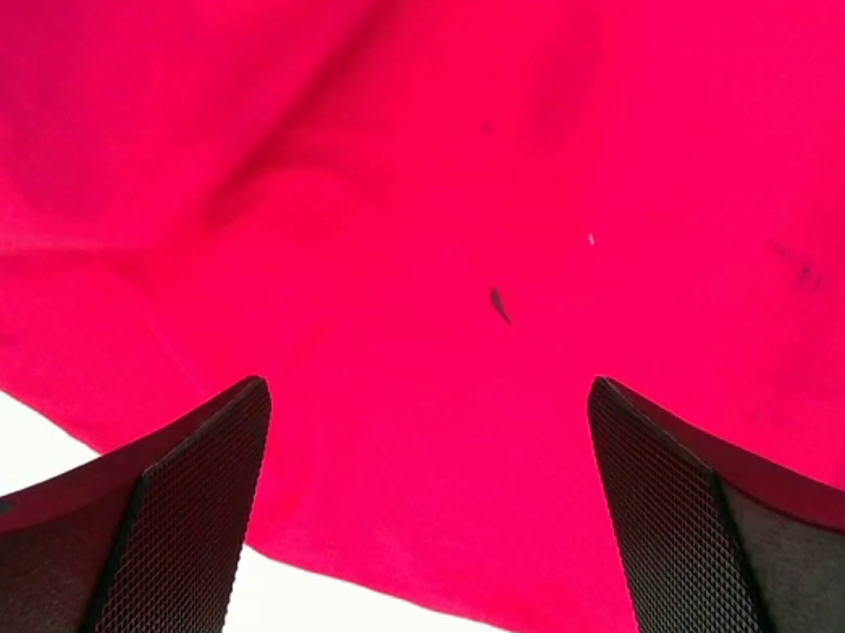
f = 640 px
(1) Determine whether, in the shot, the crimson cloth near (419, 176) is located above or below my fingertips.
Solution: above
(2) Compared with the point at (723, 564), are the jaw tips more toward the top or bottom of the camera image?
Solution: top
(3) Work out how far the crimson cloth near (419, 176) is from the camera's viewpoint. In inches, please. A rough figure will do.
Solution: 11 in
